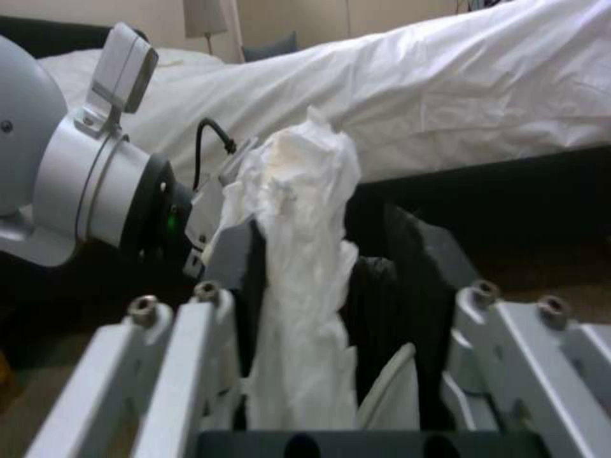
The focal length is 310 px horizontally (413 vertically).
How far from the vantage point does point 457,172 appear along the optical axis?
632 millimetres

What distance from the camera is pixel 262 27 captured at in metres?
3.31

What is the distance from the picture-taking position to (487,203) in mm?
642

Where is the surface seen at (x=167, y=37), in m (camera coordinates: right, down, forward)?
(-0.927, -0.965, 2.041)

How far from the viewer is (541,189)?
62.1 cm

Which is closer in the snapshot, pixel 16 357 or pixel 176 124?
pixel 176 124

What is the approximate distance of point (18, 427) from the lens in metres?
0.78

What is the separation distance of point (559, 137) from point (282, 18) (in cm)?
319.2

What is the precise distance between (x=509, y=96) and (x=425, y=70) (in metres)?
0.16

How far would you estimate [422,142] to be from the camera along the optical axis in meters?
0.61

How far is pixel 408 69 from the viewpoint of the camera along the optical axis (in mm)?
563

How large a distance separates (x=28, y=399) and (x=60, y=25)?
1157 mm

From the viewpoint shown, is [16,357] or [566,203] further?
[16,357]

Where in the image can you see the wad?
(305,210)

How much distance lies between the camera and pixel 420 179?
64.5cm

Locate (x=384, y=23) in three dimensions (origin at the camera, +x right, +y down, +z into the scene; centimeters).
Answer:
(79.7, -158.8, 313.8)

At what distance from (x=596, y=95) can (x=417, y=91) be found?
0.32m
